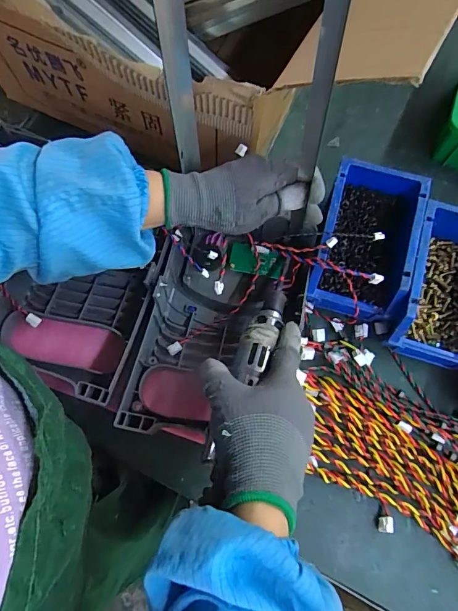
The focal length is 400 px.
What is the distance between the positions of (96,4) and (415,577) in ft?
2.289

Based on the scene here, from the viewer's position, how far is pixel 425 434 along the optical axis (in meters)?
0.426

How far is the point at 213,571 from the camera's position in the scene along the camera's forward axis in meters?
0.210

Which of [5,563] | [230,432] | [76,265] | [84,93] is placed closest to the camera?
[5,563]

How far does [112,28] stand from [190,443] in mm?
473

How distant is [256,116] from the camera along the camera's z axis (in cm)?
38.9

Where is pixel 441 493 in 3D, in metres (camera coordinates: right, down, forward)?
(0.220, 0.194, 0.411)

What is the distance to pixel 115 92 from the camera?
0.431 m

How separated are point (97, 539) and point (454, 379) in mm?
407

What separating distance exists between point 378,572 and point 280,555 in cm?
25.1

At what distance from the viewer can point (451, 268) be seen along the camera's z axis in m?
0.471

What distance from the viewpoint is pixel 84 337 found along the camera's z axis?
0.460m

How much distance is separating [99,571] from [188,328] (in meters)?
0.253

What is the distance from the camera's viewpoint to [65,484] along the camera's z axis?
26.0cm

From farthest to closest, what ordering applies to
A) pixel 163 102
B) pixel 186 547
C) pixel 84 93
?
pixel 84 93, pixel 163 102, pixel 186 547

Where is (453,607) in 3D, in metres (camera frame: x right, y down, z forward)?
(0.219, 0.294, 0.387)

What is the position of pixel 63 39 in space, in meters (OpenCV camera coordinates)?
(-0.161, -0.259, 0.386)

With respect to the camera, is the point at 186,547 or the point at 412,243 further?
the point at 412,243

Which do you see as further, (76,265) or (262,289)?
(262,289)

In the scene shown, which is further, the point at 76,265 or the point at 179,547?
the point at 76,265

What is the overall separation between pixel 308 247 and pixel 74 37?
30.6cm

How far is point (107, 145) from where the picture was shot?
31.5 cm

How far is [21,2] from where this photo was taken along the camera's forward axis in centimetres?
37.3
